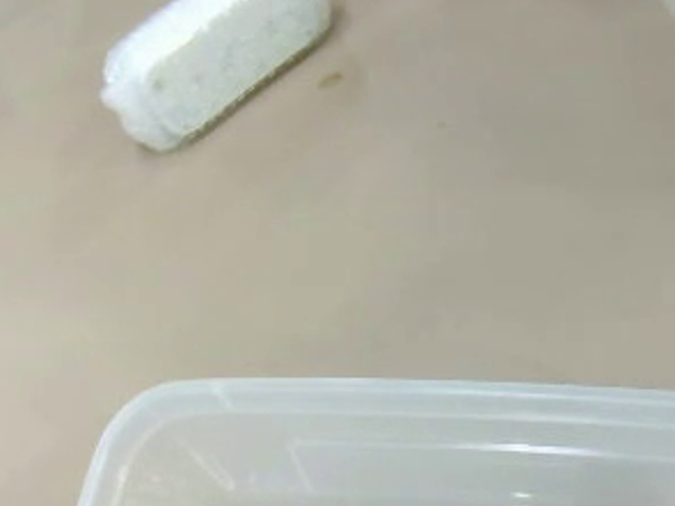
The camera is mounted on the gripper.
[request] Is point (229, 241) further away from the camera than point (673, 459)? Return a boolean.
[reply] true
[request] how far is point (502, 472) from point (159, 72) in real life
Answer in cm. No need to be exact.
[reply] approximately 35 centimeters
[request] What is the depth value of point (234, 271), in cm? No need to be exact.
[reply] approximately 51 centimeters
[request] Report the depth value at point (200, 95). Answer in cm. No need to be exact.
[reply] approximately 57 centimeters
[request] Tell me the distance between point (673, 459) and point (234, 271). Answer in cm. No need to be exact.
[reply] approximately 29 centimeters
[request] depth of point (223, 264)
Answer in cm. No need to be exact.
[reply] approximately 51 centimeters
[request] Is it point (159, 72) or point (502, 472) that's farther from the camera?
[reply] point (159, 72)
